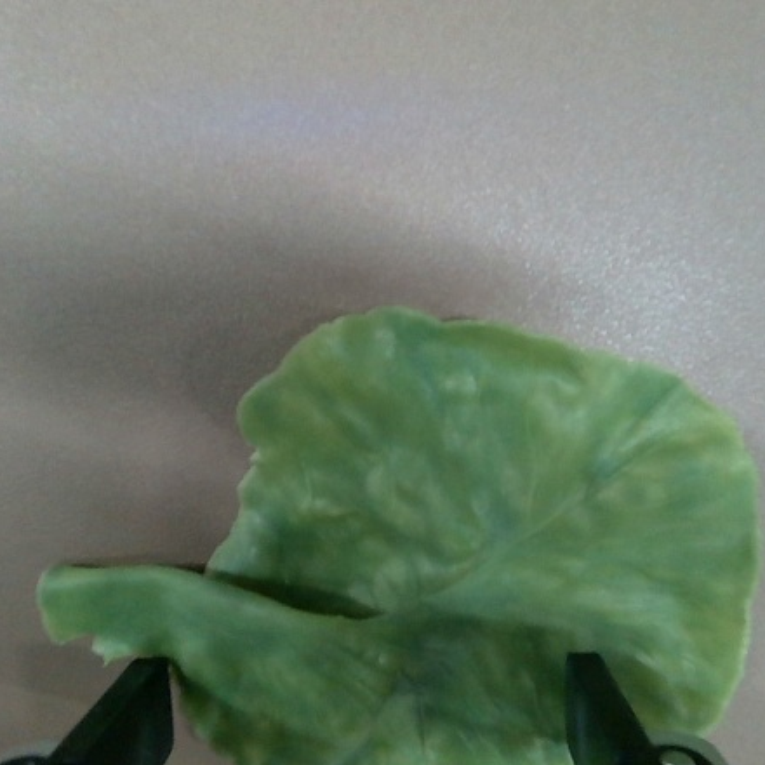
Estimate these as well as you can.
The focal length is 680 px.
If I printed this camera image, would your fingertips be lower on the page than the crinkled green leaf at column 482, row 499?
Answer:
yes
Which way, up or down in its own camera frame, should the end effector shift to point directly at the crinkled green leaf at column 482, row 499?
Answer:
up
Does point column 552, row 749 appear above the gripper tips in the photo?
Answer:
no
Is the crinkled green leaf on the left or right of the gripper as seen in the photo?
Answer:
right
